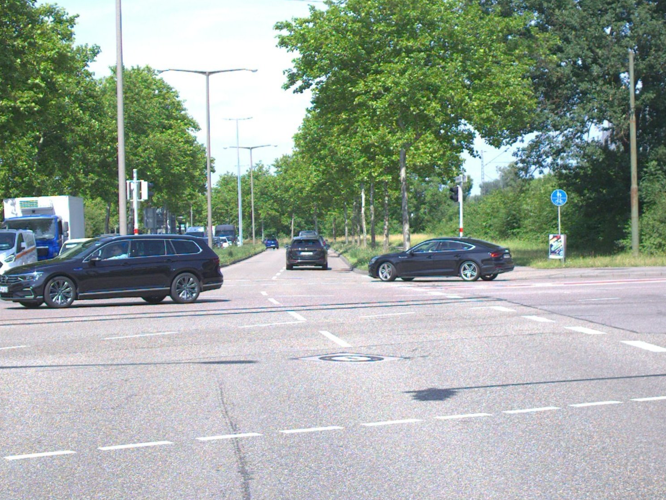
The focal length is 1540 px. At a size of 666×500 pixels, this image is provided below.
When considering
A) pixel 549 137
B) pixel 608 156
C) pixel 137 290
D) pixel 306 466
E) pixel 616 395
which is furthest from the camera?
pixel 549 137

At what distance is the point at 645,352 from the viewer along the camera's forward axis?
17806 millimetres

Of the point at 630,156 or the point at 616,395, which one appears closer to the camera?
the point at 616,395

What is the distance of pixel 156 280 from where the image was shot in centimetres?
3196

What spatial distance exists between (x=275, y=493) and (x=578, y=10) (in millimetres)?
57993

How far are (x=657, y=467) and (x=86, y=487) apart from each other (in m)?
3.48

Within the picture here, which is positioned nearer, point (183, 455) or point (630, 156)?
point (183, 455)

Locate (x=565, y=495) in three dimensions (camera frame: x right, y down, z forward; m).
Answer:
(1.30, 1.36, 8.59)

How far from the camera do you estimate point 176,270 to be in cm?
3218

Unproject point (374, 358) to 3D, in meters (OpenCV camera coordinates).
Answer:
(0.46, 1.20, 17.06)

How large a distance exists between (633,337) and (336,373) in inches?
236

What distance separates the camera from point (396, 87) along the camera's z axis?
58.1 m

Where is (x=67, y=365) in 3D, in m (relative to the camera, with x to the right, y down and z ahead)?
(-2.81, 1.22, 16.32)

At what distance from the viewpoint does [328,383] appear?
14.3 metres

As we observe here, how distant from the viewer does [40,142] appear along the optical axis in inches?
2934

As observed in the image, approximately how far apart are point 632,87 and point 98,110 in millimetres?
27780

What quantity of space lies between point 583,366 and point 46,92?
47.2 metres

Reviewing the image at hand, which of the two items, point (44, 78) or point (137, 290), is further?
point (44, 78)

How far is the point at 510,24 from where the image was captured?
192 feet

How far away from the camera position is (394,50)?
59.6 meters

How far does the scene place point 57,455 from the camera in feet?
33.3

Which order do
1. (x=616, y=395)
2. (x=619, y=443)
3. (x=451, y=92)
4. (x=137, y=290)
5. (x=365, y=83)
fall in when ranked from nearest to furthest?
(x=619, y=443) → (x=616, y=395) → (x=137, y=290) → (x=451, y=92) → (x=365, y=83)

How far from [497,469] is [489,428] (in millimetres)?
1852
